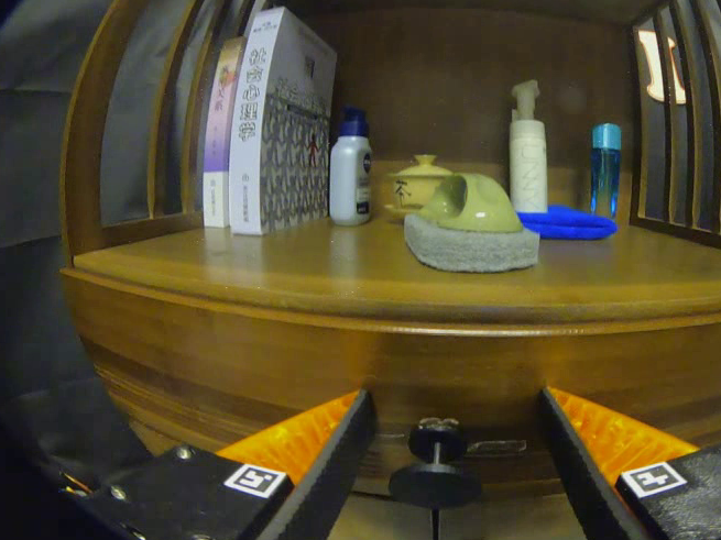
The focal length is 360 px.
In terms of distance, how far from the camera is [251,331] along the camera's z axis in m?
0.162

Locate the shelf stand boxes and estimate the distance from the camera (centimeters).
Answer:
(275, 124), 30.6 centimeters

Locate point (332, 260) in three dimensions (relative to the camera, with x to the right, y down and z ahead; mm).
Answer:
(-17, -7, 224)

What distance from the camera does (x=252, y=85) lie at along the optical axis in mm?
275

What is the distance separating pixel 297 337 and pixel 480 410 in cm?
8.8

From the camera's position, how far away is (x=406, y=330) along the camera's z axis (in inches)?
5.61

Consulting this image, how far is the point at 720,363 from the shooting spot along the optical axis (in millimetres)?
108

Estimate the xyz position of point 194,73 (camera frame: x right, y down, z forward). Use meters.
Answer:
(-0.194, -0.222, 0.296)

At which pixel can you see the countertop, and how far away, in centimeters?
[358, 274], 19.1 centimeters

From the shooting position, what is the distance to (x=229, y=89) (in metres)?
0.321

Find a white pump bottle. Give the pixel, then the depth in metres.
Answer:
(527,152), 0.341 metres

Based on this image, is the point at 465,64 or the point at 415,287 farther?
the point at 465,64

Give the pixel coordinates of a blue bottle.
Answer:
(604, 163)

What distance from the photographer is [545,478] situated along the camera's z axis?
145 millimetres

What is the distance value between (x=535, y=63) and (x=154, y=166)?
489 millimetres

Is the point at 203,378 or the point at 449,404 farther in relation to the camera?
the point at 203,378

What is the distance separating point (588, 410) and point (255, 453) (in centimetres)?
12.2

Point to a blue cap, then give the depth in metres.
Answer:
(353, 127), 0.349 metres

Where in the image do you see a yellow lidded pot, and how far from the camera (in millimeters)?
(417, 183), 349 millimeters

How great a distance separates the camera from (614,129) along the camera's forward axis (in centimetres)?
29.0

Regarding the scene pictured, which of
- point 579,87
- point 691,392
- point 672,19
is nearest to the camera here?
point 691,392

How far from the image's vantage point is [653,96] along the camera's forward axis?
0.299 meters

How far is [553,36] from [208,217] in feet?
1.733
